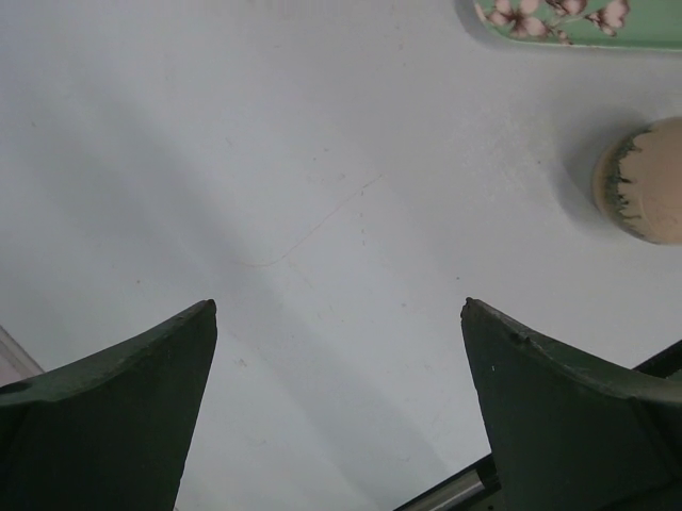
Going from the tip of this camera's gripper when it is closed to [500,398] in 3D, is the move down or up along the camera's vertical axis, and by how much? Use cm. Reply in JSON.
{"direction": "down", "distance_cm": 2.1}

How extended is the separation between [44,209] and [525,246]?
45.1 centimetres

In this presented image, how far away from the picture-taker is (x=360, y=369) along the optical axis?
420 millimetres

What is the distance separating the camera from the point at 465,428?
0.436 meters

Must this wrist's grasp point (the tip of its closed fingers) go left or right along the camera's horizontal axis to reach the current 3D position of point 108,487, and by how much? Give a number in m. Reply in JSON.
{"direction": "left", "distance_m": 0.045}

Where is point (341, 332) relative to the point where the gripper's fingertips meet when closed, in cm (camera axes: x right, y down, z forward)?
(-0.1, 5.5, 26.1)

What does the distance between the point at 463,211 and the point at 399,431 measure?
238 millimetres

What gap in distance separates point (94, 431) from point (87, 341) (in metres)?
0.400

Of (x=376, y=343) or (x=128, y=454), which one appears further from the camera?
(x=376, y=343)

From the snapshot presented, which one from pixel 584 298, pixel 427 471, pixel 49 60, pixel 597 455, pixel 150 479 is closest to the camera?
pixel 597 455

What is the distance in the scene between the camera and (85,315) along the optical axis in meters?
0.406

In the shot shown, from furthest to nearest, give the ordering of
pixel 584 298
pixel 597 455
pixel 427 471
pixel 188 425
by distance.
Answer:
pixel 427 471 > pixel 584 298 > pixel 188 425 > pixel 597 455

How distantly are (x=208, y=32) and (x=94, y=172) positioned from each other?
162 millimetres

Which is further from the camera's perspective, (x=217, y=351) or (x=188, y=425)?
(x=217, y=351)

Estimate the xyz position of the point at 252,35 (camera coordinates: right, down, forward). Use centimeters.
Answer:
(-7.8, -18.9, 34.9)

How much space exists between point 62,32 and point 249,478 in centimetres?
46.2

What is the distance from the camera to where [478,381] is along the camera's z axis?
0.429 feet

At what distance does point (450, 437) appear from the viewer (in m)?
0.438

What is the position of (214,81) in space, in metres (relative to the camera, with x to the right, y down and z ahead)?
(-0.112, -0.153, 0.357)

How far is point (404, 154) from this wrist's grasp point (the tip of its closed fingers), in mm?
254

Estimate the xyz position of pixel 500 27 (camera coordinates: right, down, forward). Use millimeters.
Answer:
(130, -194, 346)

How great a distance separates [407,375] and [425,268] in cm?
11.2

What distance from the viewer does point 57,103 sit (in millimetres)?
361

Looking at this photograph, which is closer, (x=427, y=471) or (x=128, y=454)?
(x=128, y=454)

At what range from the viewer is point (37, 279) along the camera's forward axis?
15.66 inches

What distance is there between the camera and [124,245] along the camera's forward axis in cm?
39.0

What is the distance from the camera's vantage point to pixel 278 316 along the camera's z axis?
16.00 inches
